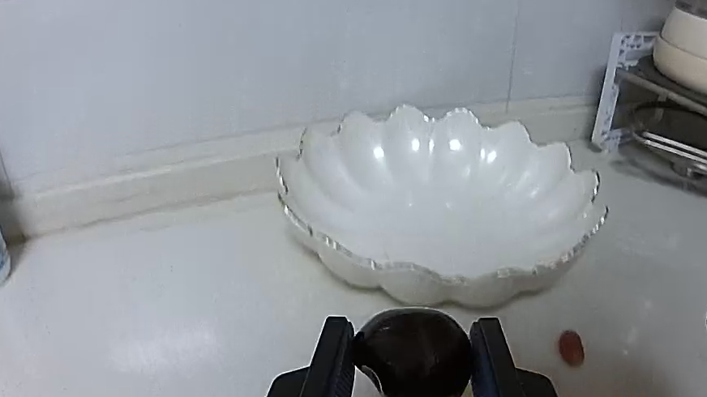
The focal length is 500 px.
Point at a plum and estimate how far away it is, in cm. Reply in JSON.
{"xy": [413, 364], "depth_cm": 10.8}
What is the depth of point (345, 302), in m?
0.386
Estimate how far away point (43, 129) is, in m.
0.391
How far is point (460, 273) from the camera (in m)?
0.412
